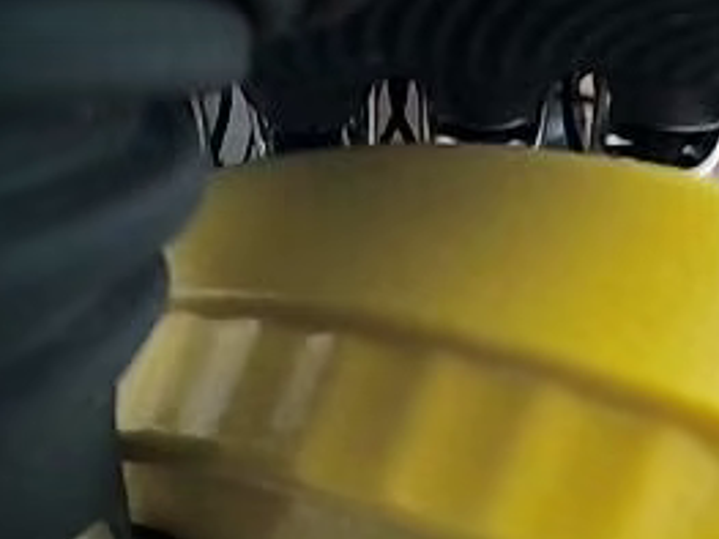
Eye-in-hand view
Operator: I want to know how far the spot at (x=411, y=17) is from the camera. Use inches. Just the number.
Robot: 3.5
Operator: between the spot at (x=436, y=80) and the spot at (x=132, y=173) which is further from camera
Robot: spot at (x=436, y=80)
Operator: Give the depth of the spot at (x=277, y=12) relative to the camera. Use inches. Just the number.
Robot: 2.6
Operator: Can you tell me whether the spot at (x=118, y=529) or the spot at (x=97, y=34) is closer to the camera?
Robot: spot at (x=97, y=34)
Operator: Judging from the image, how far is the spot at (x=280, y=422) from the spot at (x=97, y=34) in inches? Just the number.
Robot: 1.5
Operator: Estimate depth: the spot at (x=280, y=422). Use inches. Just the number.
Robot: 3.1
